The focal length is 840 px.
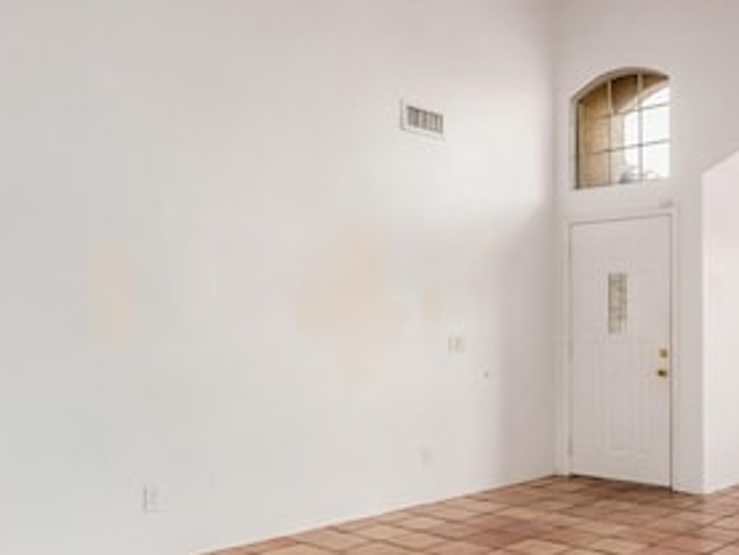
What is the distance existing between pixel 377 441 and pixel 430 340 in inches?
31.0

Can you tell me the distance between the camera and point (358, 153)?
5.32m

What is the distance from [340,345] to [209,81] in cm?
164

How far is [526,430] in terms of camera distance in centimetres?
629

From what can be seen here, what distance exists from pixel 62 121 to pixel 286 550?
2.40 m

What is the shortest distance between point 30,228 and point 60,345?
1.78 feet

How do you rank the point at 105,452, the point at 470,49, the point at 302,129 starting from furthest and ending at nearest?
the point at 470,49 > the point at 302,129 > the point at 105,452

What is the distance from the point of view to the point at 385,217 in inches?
214

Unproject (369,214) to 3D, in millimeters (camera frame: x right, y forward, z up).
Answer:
(30, 5349, 382)

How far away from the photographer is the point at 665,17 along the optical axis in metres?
5.95

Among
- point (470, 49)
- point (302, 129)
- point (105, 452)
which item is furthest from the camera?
point (470, 49)

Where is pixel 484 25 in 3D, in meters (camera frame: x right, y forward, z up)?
(0.86, 6.12, 1.81)

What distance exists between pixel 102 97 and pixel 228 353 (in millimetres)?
1400

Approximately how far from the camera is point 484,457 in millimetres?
5980

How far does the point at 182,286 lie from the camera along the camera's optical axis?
453 centimetres

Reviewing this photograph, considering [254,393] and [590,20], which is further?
[590,20]

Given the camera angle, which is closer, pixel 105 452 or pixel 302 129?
pixel 105 452

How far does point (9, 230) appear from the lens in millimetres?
4045

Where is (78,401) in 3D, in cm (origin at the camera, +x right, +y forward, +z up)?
(-133, 418, -60)

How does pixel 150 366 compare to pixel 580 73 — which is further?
pixel 580 73

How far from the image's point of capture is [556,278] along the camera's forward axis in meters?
6.53

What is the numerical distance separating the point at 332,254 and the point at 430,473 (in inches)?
65.7

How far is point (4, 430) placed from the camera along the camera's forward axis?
3.97 meters
